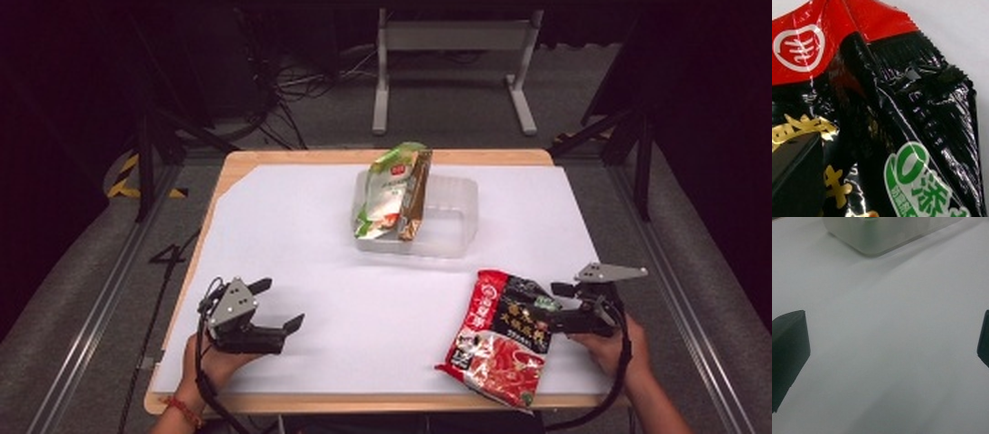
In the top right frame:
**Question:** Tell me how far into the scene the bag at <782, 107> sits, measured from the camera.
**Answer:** 124mm

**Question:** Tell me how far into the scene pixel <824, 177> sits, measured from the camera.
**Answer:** 101mm

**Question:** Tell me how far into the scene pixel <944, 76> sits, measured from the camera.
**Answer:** 106mm

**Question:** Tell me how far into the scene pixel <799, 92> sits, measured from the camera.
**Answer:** 129mm

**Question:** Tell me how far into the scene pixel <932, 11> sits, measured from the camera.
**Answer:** 176mm

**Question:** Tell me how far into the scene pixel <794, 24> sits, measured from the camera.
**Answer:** 152mm

